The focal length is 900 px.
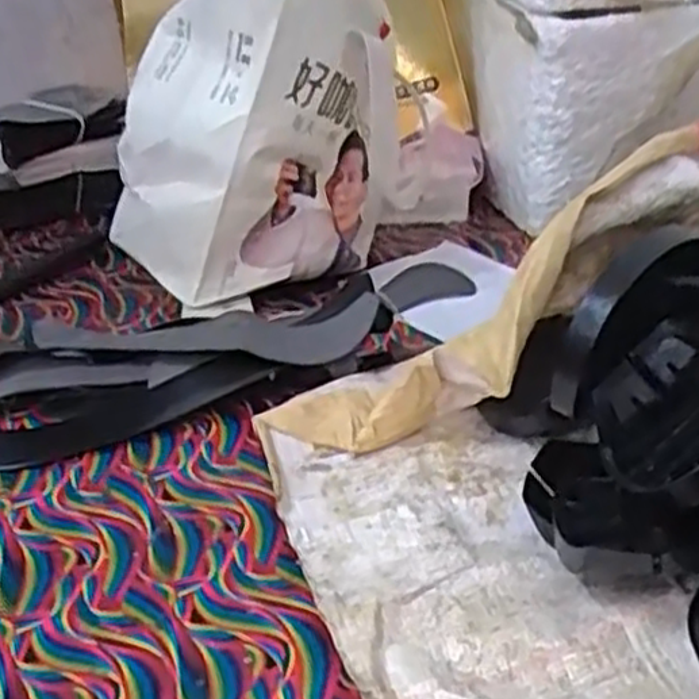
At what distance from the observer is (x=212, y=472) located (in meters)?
0.549

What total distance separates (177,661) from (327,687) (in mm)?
76

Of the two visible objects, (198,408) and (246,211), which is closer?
(198,408)

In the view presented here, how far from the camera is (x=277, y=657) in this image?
41.9cm

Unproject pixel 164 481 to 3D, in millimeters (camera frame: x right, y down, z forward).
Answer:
(-114, 82, 544)

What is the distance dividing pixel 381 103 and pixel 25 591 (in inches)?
19.20

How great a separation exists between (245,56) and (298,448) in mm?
322

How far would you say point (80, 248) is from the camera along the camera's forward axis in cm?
87.4

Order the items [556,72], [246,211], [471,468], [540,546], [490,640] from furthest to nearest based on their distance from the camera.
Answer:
[556,72]
[246,211]
[471,468]
[540,546]
[490,640]

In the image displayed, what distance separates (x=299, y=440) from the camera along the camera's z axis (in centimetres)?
56.6

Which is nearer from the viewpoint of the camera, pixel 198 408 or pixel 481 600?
pixel 481 600

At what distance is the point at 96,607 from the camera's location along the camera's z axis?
1.482 ft

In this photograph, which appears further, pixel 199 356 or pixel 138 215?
pixel 138 215

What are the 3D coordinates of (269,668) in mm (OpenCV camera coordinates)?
(-38, 151, 412)

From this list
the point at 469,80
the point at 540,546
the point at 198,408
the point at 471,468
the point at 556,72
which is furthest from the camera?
the point at 469,80

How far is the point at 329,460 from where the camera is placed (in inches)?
21.66

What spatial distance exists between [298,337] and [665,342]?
240 millimetres

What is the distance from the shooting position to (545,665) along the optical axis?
1.340ft

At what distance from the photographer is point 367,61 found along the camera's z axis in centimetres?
73.4

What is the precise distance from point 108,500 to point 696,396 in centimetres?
33.4

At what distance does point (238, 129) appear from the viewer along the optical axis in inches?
27.46

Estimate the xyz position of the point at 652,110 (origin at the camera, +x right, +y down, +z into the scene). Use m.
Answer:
(0.268, -0.210, 0.827)

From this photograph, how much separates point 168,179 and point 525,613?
17.18 inches
